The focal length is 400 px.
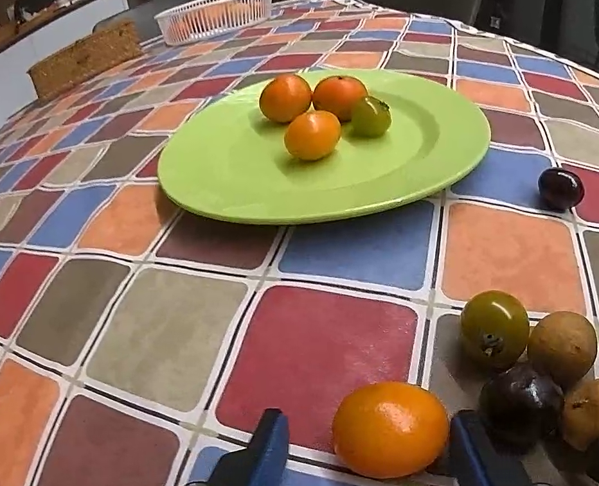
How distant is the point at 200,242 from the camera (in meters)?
0.21

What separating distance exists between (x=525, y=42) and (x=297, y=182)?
165.0cm

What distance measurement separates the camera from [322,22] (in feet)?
2.13

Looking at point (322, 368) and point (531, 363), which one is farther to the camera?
point (322, 368)

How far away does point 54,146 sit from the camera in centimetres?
43.5

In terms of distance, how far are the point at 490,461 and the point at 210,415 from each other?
0.10 metres

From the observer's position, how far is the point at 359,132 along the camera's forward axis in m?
0.26

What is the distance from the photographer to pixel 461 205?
20.3 centimetres

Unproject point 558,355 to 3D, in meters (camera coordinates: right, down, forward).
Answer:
(0.085, 0.035, 0.106)

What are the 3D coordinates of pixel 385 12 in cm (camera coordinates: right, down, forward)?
(14.5, -47.1, 68.5)

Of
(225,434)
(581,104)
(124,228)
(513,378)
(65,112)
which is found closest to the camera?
(513,378)

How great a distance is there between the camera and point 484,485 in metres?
0.07

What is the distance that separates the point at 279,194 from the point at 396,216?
0.209 feet

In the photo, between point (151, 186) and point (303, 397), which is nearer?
point (303, 397)

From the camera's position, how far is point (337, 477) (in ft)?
0.37

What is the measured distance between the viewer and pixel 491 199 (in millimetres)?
204

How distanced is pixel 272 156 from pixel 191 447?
187mm

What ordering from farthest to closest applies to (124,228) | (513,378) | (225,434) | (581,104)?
(581,104)
(124,228)
(225,434)
(513,378)

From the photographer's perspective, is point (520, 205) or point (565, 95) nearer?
point (520, 205)

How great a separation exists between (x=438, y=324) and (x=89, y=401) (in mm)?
157

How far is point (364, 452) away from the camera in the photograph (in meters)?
0.10

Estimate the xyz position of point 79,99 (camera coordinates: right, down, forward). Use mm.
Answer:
(-401, -274, 603)

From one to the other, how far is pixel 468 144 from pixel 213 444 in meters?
0.21
